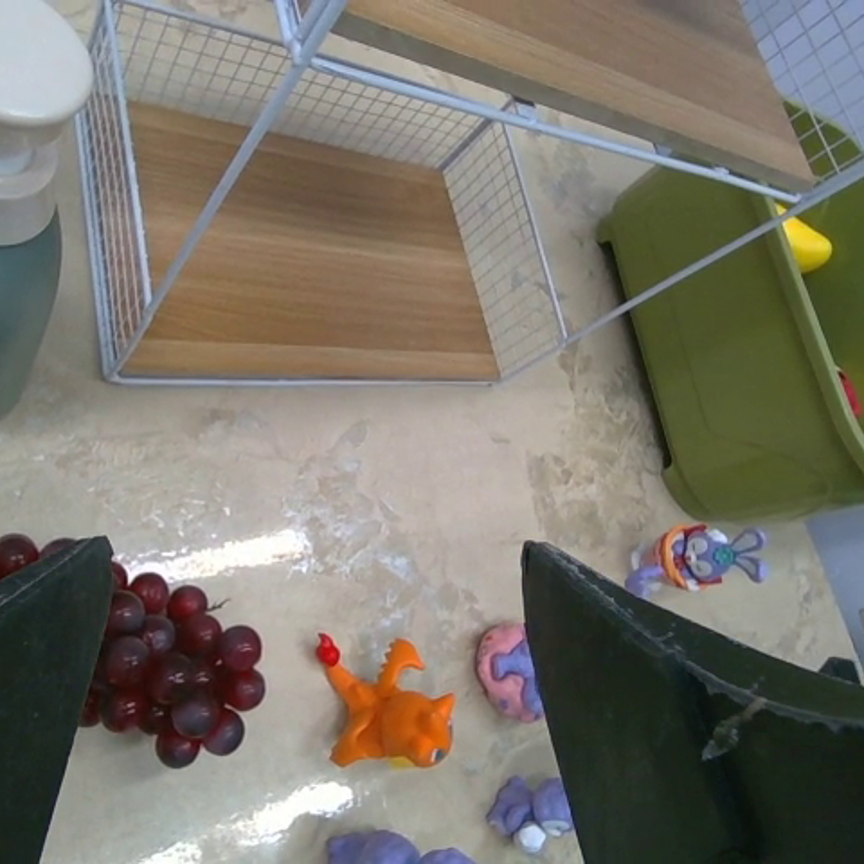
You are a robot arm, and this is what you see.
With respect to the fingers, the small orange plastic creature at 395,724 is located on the right.
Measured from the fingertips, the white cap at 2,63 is 161 millimeters away.
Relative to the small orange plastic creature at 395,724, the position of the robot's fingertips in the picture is higher.
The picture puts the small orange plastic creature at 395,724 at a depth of 368 millimeters.
